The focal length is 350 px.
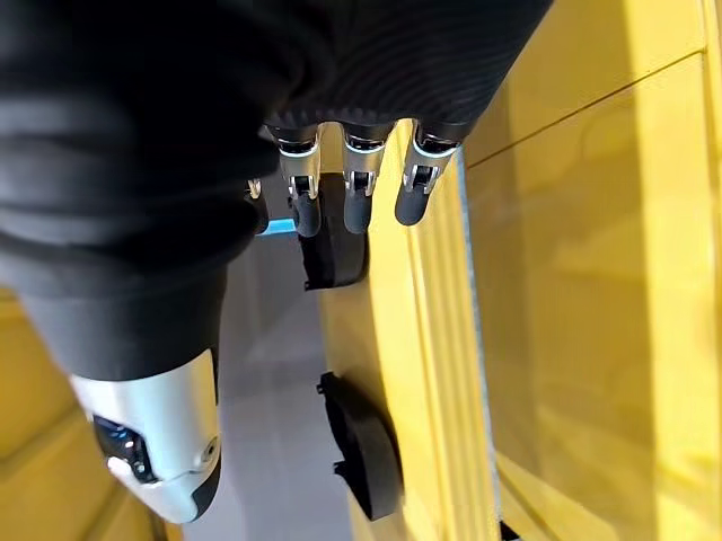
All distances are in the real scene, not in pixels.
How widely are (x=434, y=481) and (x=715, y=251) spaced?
0.320m

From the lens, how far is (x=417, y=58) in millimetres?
68

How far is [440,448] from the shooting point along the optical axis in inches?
9.49

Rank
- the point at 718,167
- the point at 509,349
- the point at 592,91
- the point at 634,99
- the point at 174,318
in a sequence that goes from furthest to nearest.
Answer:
the point at 509,349 → the point at 592,91 → the point at 634,99 → the point at 718,167 → the point at 174,318

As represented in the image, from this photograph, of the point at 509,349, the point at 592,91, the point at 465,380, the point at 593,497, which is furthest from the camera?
the point at 509,349

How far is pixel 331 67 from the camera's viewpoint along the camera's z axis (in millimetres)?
65

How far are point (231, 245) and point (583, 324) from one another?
19.91 inches

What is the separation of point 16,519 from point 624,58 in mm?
698

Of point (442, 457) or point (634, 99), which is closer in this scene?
point (442, 457)

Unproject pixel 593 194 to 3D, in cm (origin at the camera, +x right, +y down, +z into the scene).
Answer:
(28.6, -10.7, 40.9)

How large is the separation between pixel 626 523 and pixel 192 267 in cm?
60.6

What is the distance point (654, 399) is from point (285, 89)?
19.52 inches

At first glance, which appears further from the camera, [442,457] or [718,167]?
[718,167]

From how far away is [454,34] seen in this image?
64 mm

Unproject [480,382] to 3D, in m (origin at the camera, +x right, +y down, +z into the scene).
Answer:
(0.092, 0.064, 0.242)

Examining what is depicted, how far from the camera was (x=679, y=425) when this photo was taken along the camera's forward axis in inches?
14.22

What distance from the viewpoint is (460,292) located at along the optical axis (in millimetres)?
234

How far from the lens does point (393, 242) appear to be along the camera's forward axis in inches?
10.02

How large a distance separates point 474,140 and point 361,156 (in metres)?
0.521

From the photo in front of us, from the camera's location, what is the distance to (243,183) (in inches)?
2.34

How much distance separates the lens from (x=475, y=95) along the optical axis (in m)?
0.084

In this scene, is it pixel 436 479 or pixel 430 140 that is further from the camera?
pixel 436 479

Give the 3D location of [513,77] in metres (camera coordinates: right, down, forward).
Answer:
(0.232, -0.287, 0.487)
